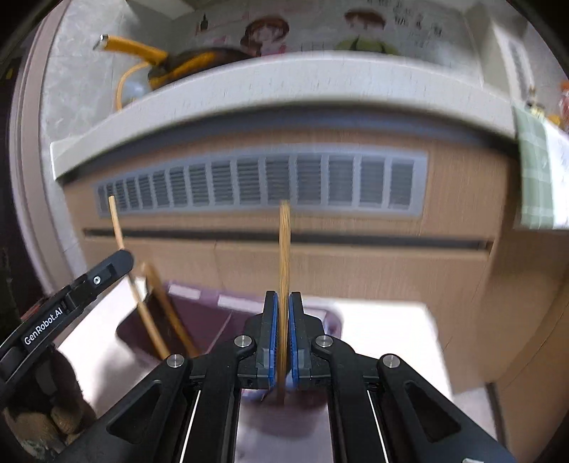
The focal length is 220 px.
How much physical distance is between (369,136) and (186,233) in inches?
11.78

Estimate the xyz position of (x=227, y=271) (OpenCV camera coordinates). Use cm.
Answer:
(-9.0, 4.7, 34.0)

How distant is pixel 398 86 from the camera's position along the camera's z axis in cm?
16.2

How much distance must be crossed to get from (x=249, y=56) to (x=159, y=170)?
398mm

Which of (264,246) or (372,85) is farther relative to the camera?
(264,246)

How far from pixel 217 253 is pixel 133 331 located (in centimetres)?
18.9

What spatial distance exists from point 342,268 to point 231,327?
0.175 metres

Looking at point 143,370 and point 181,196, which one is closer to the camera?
point 143,370

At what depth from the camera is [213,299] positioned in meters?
0.189

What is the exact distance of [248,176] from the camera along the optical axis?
10.43 inches

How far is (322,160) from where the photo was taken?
0.786 feet

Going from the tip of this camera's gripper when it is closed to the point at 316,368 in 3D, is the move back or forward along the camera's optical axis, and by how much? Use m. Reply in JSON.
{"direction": "back", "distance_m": 0.060}

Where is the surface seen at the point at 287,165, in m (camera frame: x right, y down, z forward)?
(0.005, -0.090, 0.250)

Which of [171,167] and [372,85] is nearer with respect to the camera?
[372,85]

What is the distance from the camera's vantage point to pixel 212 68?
36.5 centimetres

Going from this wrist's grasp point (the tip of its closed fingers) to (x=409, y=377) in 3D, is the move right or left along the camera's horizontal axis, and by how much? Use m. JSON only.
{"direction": "right", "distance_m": 0.040}

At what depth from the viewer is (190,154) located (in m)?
0.266

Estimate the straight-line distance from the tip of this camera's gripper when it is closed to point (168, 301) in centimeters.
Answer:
13.3

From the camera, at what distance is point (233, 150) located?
25.4 cm

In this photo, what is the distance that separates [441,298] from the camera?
0.909 feet

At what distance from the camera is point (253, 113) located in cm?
23.0

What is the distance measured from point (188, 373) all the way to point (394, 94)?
0.889 feet

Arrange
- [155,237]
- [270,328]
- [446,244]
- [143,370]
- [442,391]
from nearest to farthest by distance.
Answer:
[270,328], [442,391], [143,370], [446,244], [155,237]

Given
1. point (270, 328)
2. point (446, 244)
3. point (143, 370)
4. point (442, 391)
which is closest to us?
point (270, 328)

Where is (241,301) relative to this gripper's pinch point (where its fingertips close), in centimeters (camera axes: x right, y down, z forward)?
(-3.8, 1.6, 5.6)

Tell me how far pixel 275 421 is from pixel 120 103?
879 millimetres

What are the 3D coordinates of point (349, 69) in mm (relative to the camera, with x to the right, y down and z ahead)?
(68, -177, 166)
